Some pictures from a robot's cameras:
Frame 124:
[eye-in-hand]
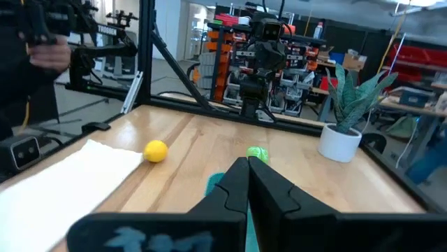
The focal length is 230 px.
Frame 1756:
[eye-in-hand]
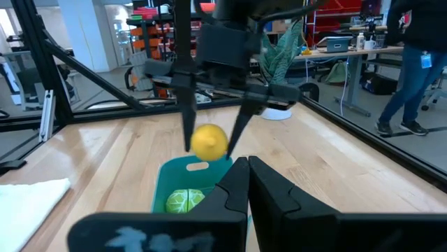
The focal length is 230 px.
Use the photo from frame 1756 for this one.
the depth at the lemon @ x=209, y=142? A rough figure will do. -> 247 millimeters.
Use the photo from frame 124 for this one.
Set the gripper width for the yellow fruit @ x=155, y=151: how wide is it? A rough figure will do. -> 43 millimeters.
